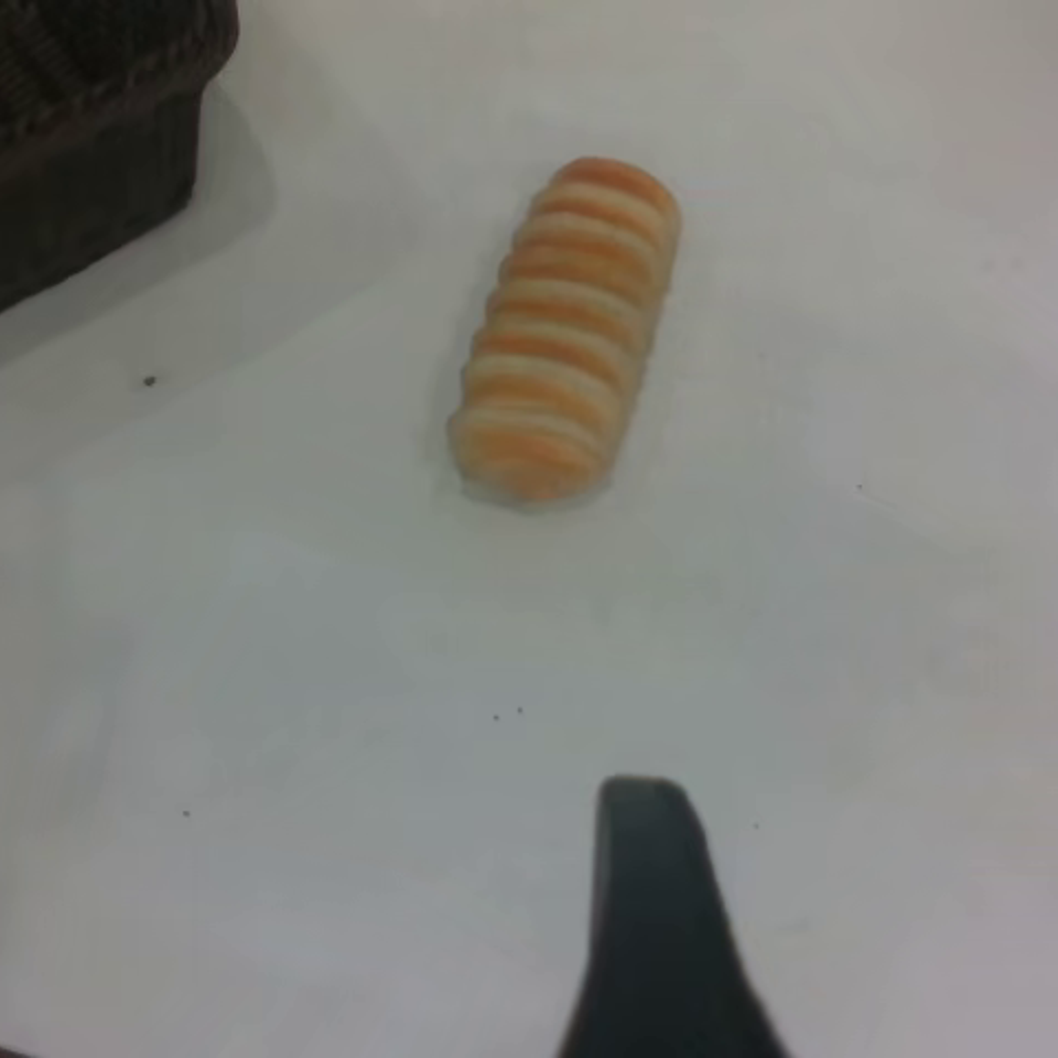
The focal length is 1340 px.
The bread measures 6.2 centimetres across.
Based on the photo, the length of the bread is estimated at 13.5 centimetres.
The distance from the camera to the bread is 47.9 centimetres.
